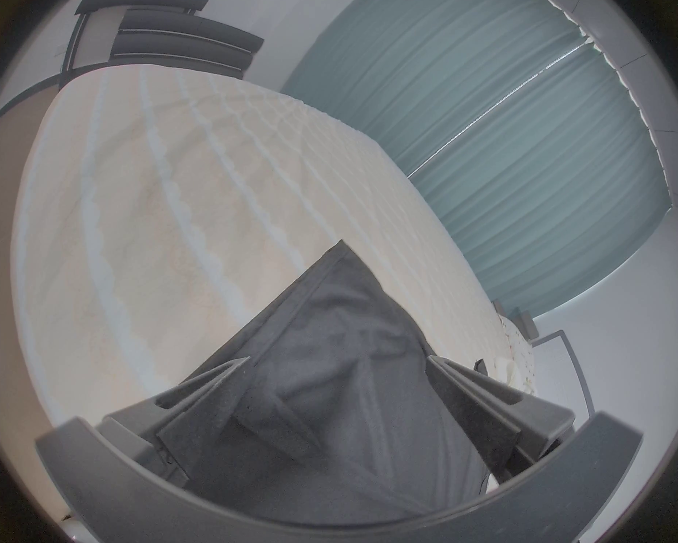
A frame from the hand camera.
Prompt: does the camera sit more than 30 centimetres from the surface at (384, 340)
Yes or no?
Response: No

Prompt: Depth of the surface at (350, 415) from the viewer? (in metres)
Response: 0.134 metres

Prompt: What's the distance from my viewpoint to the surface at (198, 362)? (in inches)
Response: 3.7 inches

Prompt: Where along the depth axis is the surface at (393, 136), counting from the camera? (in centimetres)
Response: 133.0 centimetres

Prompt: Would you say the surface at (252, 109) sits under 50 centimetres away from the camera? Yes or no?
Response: Yes

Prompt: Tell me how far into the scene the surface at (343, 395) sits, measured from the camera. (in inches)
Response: 5.5 inches

